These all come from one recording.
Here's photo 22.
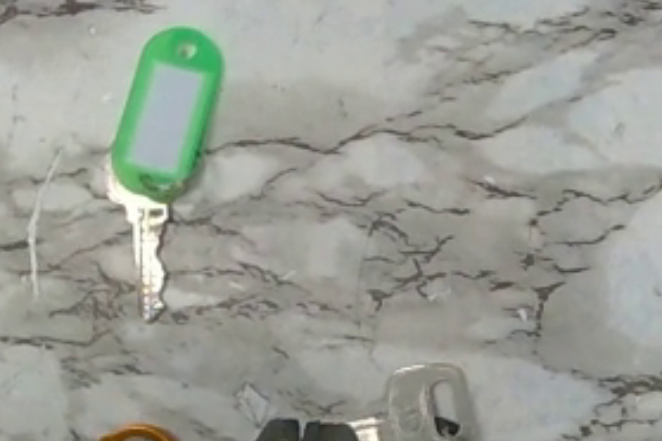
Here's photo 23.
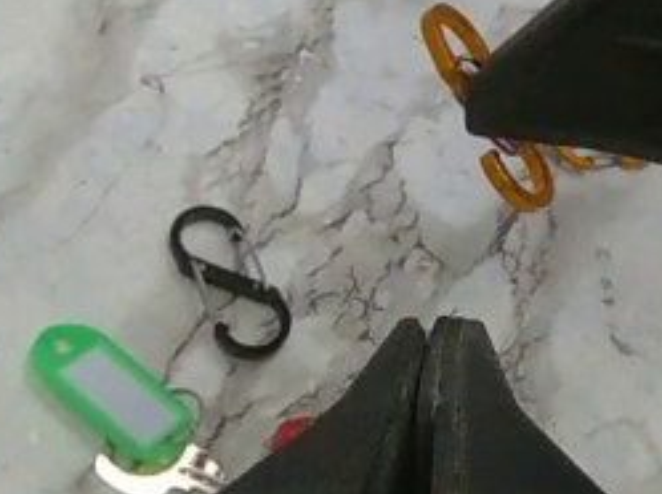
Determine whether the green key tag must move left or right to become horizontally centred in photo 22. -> right
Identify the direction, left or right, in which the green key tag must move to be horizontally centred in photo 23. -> right
